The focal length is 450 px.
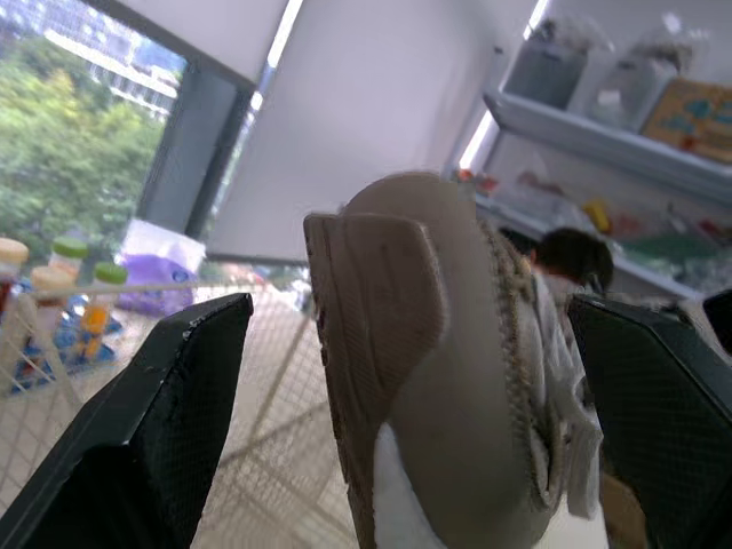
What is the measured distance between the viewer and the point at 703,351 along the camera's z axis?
69 mm

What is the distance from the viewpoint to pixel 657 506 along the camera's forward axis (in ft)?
0.232

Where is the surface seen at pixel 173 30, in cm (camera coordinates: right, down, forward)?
(-38.9, -47.7, 87.9)

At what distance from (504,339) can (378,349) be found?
0.024m

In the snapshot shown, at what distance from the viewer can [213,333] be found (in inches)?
3.21

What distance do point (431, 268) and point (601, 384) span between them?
0.132 ft

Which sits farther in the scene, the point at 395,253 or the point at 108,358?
the point at 108,358

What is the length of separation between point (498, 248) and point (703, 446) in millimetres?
46

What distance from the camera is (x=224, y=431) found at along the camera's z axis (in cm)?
8.7

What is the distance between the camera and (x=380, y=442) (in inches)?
3.52

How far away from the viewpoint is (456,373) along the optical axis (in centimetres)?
8.4

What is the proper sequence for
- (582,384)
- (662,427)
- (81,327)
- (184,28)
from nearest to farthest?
(662,427) → (582,384) → (81,327) → (184,28)

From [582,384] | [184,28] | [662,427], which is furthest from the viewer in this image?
[184,28]

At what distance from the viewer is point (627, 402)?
0.258 ft

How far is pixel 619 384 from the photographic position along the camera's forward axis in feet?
0.268

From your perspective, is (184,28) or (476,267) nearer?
(476,267)

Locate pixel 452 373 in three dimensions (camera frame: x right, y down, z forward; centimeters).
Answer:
(1.5, 1.9, 8.4)

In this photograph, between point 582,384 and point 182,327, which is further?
point 582,384

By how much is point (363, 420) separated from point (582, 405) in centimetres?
5.1

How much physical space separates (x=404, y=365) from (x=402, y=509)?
27 millimetres

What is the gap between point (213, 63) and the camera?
963mm

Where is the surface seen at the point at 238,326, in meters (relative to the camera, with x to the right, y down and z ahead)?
(-0.029, 0.012, 0.099)

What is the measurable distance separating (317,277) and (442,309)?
0.107ft
